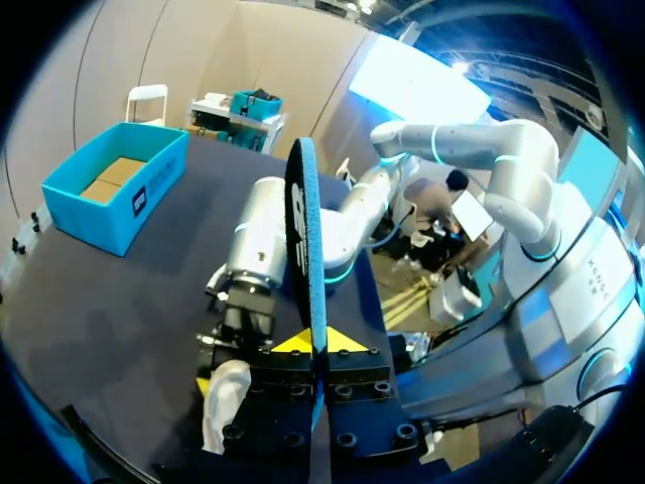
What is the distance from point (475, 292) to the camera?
1.575m

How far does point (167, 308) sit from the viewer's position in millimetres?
305

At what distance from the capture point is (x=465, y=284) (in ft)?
5.137

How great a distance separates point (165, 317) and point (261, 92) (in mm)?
1678

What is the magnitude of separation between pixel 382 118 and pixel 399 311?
1755 millimetres

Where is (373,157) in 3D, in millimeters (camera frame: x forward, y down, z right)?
(1955, -890, 524)

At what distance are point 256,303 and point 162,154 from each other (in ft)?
1.387

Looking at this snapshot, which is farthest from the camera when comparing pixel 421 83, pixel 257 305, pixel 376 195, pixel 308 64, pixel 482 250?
pixel 482 250

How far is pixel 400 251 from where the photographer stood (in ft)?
6.918

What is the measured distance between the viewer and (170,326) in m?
0.288

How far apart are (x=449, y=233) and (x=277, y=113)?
6.754 feet

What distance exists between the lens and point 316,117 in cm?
184.0

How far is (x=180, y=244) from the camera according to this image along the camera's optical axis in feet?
1.317

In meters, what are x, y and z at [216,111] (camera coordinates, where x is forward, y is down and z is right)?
(1.231, -1.025, -0.792)

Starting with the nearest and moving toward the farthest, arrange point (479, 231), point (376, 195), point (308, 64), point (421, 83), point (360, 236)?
point (360, 236), point (376, 195), point (421, 83), point (308, 64), point (479, 231)

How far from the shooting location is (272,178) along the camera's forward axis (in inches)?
14.38

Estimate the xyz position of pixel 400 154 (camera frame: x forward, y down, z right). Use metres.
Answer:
(0.506, -0.247, 0.214)

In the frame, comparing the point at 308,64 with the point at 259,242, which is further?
the point at 308,64

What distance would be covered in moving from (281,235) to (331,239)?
78 millimetres

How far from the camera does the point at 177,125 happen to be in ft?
6.020

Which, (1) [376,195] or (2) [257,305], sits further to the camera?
(1) [376,195]

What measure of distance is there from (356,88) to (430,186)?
1089 mm

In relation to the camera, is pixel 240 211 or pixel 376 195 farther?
pixel 240 211
